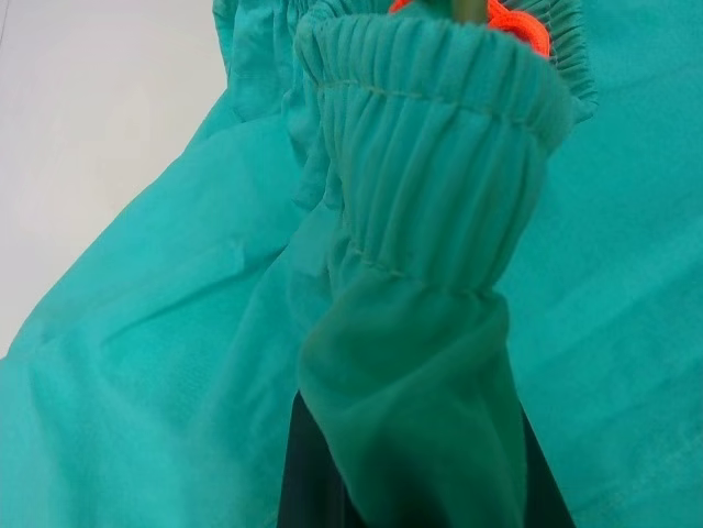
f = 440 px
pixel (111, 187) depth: 0.215 m
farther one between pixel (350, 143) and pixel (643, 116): pixel (643, 116)
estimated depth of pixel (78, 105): 0.248 m
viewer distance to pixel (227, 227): 0.136 m
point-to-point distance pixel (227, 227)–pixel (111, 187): 0.117 m
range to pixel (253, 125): 0.146 m
